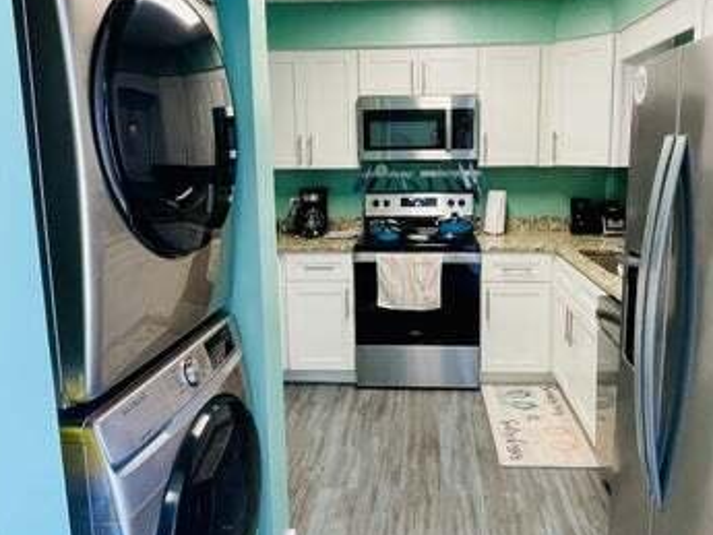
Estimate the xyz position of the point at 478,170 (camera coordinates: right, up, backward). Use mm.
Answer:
(892, 706, -3674)

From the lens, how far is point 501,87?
3.31 metres

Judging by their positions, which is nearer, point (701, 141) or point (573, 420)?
point (701, 141)

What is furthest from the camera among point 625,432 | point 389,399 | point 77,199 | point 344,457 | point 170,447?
point 389,399

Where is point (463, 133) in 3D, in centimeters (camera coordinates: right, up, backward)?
(71, 87, -330)

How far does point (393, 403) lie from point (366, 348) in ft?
1.24

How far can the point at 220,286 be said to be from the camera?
1.54m

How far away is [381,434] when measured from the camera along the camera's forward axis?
2.88 meters

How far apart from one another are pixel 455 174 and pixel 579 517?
7.49 feet

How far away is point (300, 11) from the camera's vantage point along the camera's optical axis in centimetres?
346

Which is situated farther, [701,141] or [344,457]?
[344,457]

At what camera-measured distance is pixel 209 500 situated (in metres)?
1.34

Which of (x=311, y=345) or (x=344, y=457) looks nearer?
(x=344, y=457)

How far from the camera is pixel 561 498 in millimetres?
2288

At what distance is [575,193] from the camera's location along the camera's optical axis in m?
3.64

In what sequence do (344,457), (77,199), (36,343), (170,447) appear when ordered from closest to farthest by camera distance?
(36,343)
(77,199)
(170,447)
(344,457)

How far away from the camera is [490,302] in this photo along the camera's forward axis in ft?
10.6

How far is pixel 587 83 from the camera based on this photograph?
3.11 metres

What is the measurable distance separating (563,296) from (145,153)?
251 cm

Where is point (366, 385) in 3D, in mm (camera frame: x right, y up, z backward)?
(92, -732, -3427)

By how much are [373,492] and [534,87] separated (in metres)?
2.58

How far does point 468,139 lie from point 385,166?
26.4 inches

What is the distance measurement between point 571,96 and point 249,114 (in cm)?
242
